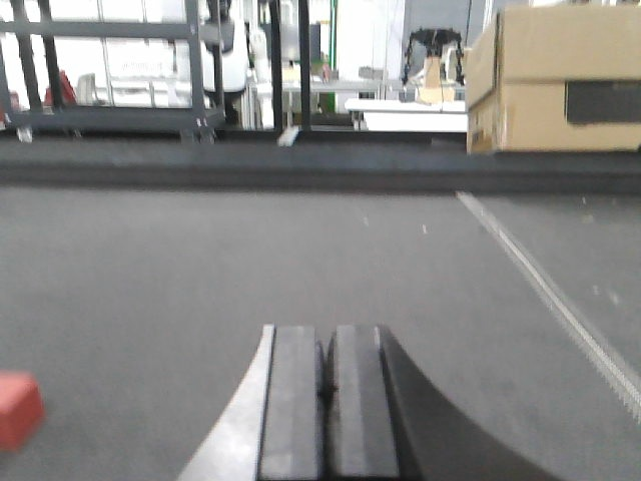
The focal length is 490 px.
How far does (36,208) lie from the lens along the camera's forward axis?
0.84 meters

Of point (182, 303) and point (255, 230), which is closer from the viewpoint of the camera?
point (182, 303)

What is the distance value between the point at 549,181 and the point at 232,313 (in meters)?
0.68

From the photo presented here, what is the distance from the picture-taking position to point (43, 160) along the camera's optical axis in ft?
3.12

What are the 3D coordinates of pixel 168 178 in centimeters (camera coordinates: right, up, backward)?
(-29.8, 8.8, -97.0)

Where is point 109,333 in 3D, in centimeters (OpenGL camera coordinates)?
(-20.4, -10.5, -48.0)

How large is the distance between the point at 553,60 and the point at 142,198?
76.4 cm

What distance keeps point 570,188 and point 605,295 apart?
0.43 m

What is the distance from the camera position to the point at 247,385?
95 millimetres

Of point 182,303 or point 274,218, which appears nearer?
point 182,303

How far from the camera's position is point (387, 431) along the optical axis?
0.272ft

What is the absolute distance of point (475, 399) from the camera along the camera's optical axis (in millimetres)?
390

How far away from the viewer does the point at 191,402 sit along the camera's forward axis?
385 millimetres

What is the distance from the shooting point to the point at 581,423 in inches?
14.31

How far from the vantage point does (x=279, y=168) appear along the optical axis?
0.95 meters

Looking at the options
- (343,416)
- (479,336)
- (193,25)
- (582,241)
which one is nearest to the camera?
(343,416)

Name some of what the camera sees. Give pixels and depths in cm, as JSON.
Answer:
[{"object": "cardboard box", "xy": [561, 81], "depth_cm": 87.0}]

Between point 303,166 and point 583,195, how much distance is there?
1.700 ft
